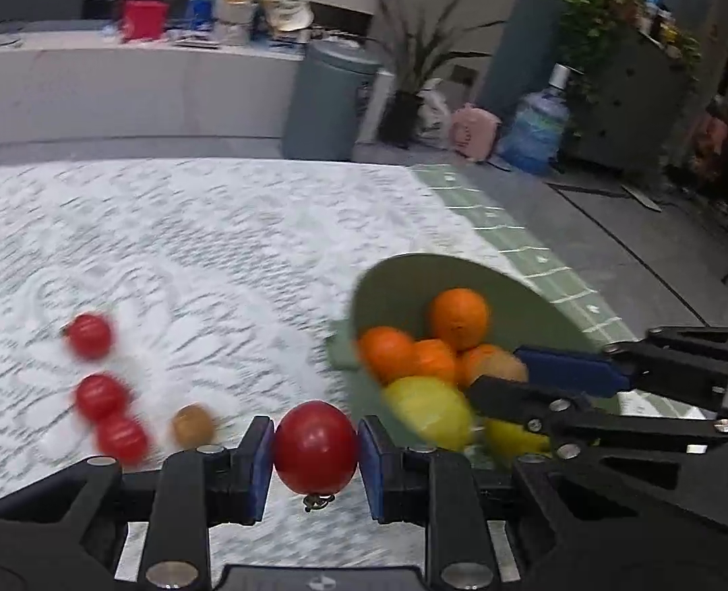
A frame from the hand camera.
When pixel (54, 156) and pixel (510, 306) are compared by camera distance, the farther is pixel (54, 156).
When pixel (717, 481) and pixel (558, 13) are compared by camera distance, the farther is pixel (558, 13).
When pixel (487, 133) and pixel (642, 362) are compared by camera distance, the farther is pixel (487, 133).
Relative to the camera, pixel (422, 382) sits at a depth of 29.6 cm.
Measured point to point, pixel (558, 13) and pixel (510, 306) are 258.7 cm apart.
